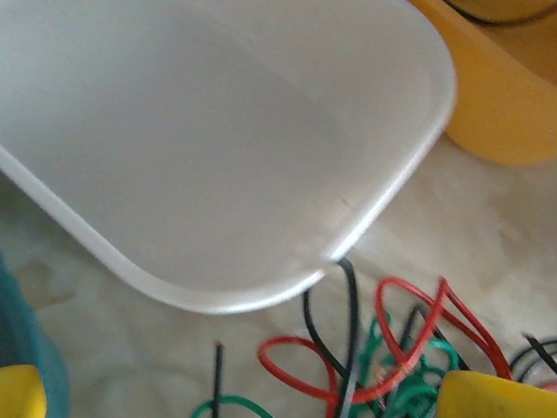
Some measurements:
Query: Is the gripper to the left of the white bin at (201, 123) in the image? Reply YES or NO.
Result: NO.
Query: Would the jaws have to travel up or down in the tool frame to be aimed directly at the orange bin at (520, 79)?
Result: Move up.
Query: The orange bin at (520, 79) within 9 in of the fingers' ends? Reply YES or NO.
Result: YES.
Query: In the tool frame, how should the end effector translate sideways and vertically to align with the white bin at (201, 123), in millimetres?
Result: It's 21 mm to the left and 26 mm up.
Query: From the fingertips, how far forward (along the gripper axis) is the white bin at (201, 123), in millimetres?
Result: Something like 157 mm.
